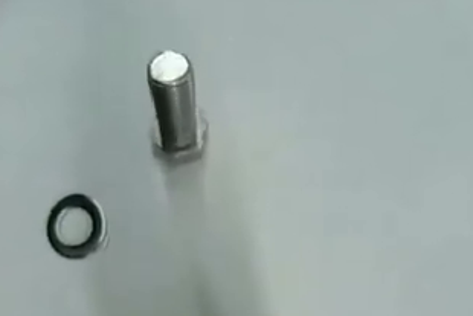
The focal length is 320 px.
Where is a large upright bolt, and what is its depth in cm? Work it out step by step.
Location: (173, 101)
Edge pixels: (152, 104), (196, 97)
Span in the image = √((196 - 152)² + (104 - 97)²) = 45 px
Actual span ≈ 1.9 cm
Depth = focal length · actual span / span in the image = 320 · 1.9 / 45 = 13.5 cm
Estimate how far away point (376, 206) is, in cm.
17.2
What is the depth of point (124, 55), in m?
0.196
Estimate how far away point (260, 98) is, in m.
0.189
